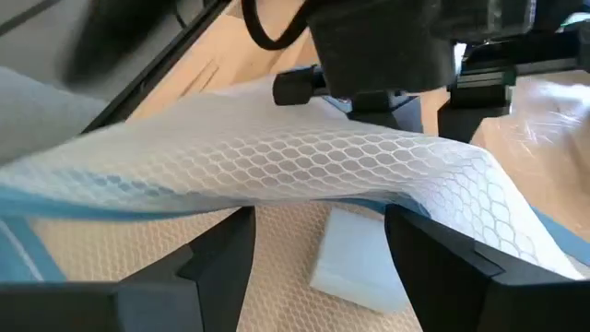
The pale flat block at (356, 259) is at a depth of 17.6 cm.
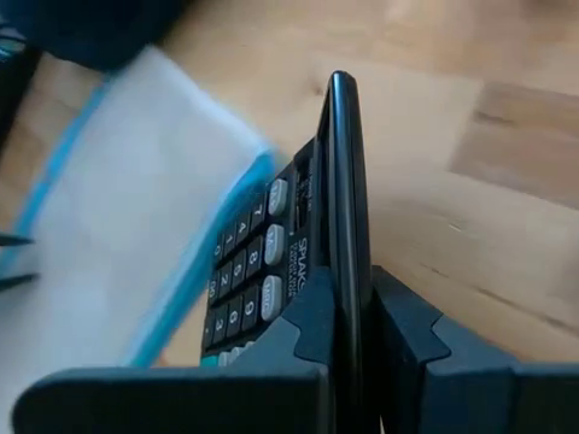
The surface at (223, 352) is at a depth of 16.7 cm.
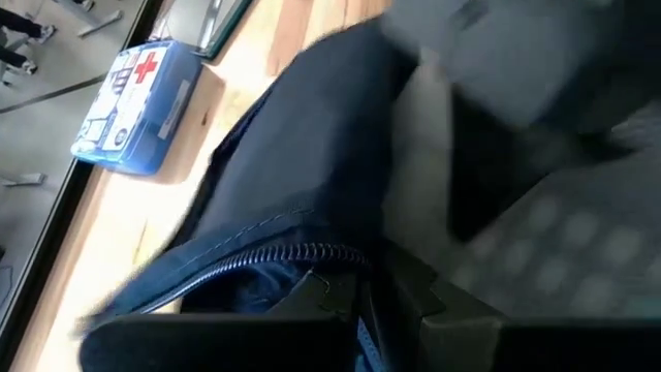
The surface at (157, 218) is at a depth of 34.9 cm.
